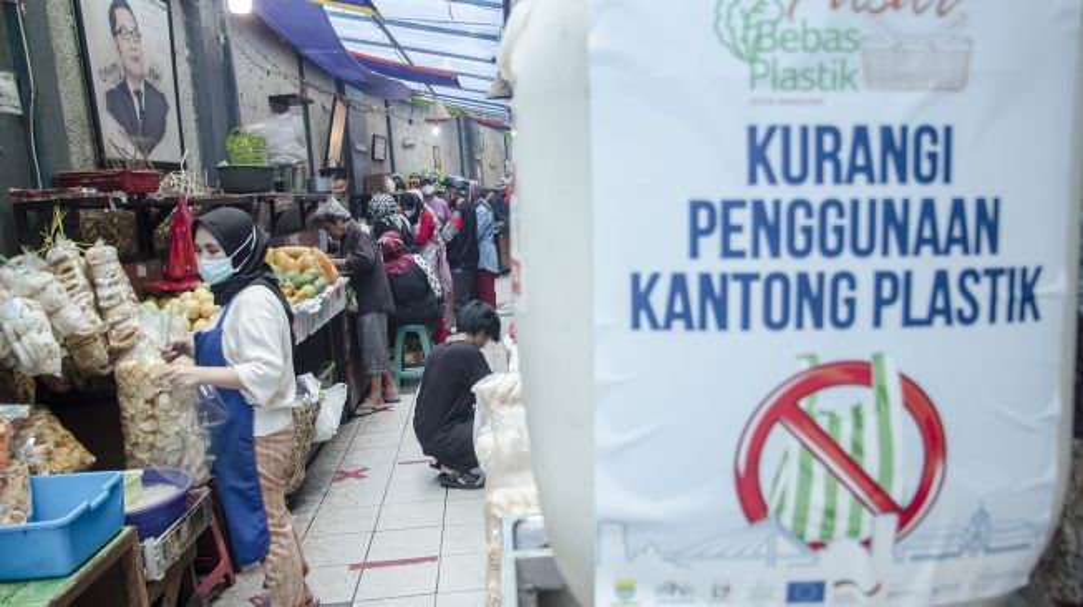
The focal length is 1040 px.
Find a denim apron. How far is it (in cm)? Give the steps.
Position in the image: (236, 458)
Edges: (223, 309), (252, 561)
Apparent size = √((252 - 223)² + (561 - 309)²) = 254 px
Actual size ≈ 90.3 cm
Distance = focal length × actual size / apparent size = 1040 × 90.3 / 254 = 369.7 cm
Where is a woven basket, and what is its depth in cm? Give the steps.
Position in the image: (301, 445)
Edges: (287, 495), (317, 400)
Apparent size = √((317 - 287)² + (495 - 400)²) = 100 px
Actual size ≈ 45.7 cm
Distance = focal length × actual size / apparent size = 1040 × 45.7 / 100 = 475.3 cm
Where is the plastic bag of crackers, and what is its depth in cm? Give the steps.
Position in the image: (158, 408)
Edges: (136, 314), (198, 481)
Apparent size = √((198 - 136)² + (481 - 314)²) = 178 px
Actual size ≈ 65.6 cm
Distance = focal length × actual size / apparent size = 1040 × 65.6 / 178 = 383.3 cm
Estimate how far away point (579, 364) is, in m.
1.824
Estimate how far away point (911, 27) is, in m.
1.763
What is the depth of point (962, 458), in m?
1.810
